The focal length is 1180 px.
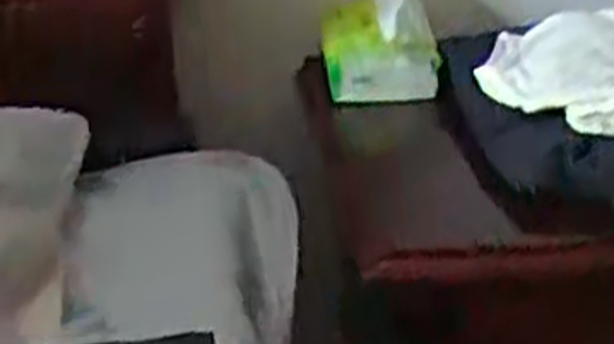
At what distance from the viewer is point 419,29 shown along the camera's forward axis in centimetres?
108.0

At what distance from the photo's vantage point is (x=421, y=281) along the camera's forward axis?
2.814ft

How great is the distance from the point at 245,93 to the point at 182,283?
33.1 cm

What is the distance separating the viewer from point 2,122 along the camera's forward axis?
37.25 inches

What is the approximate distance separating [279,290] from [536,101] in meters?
0.271

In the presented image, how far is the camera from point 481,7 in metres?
1.169

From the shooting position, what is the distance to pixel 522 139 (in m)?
0.926

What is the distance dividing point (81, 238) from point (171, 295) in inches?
3.28

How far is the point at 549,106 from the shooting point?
3.248ft

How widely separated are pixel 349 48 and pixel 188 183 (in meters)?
0.200

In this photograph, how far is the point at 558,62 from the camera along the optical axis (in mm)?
1016

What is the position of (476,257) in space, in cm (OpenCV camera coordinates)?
(12.6, 6.4, 87.4)

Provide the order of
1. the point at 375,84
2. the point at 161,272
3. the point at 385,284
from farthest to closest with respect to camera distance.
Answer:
1. the point at 375,84
2. the point at 161,272
3. the point at 385,284

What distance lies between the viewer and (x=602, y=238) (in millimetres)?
866

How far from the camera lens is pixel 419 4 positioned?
43.00 inches

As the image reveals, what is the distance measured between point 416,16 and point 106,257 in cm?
35.4

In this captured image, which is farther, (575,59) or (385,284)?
(575,59)

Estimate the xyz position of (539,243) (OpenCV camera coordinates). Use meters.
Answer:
(0.173, 0.054, 0.865)

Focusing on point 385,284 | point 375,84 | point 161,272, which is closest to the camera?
point 385,284

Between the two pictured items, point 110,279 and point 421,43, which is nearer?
point 110,279

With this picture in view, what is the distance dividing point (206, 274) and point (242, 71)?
0.289 meters

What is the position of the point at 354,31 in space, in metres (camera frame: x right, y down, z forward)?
(0.045, -0.133, 1.112)

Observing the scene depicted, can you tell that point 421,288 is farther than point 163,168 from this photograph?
No
